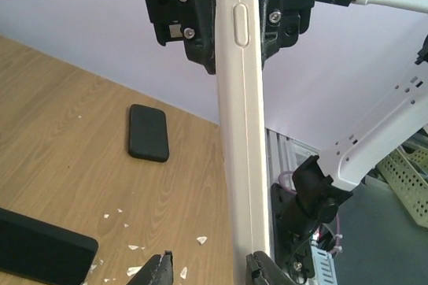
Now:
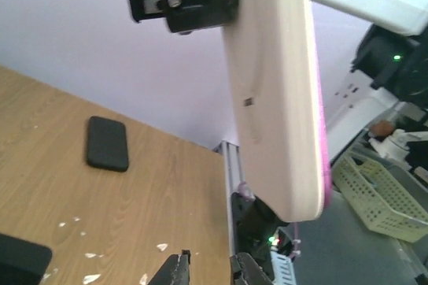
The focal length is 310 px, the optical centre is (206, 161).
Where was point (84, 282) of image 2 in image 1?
[128, 273]
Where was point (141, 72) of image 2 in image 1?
[180, 57]
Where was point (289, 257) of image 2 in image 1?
[330, 253]
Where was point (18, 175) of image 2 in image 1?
[65, 166]
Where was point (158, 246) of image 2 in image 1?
[198, 239]
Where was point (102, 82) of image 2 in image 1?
[142, 68]
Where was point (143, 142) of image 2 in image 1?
[183, 131]
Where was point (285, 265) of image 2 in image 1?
[326, 261]
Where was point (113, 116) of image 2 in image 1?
[153, 104]
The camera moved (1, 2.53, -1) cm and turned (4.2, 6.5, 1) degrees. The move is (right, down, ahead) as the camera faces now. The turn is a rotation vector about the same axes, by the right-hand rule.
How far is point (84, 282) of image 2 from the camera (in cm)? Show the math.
In image 1: (128, 273)
Lens distortion: small
Without the rotation = (128, 273) rotated by (-4.2, -6.5, -1) degrees = (89, 306)
Parallax in y = 306 − 282 = 24 px
Pixels from centre = 306 − 161 = 145 px
Depth = (focal length × move down − pixels from centre × move ahead) / parallax = (310 × 2.53 − 145 × (-1)) / 24 = (784.3 − (-145)) / 24 = 929.3 / 24 = 38.7 cm
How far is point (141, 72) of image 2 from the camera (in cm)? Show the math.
In image 1: (180, 57)
Lens distortion: small
Without the rotation = (180, 57) rotated by (-4.2, -6.5, -1) degrees = (143, 81)
Parallax in y = 81 − 72 = 9 px, too small to triangulate
Depth ≈ 72.5 cm
